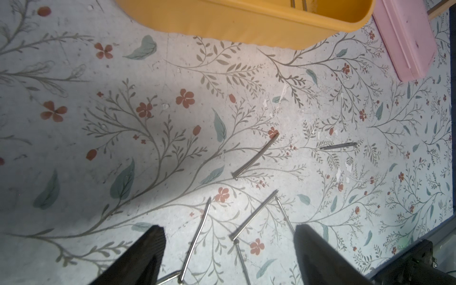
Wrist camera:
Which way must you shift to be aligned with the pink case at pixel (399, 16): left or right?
For the pink case at pixel (399, 16), it's right.
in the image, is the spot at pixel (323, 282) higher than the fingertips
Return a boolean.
False.
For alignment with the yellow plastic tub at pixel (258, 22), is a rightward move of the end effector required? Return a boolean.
true
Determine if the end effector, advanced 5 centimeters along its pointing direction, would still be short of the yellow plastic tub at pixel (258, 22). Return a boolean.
true
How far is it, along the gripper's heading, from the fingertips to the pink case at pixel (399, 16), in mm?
About 232 millimeters.
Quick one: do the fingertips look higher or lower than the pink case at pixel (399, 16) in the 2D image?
The fingertips are lower in the 2D image.
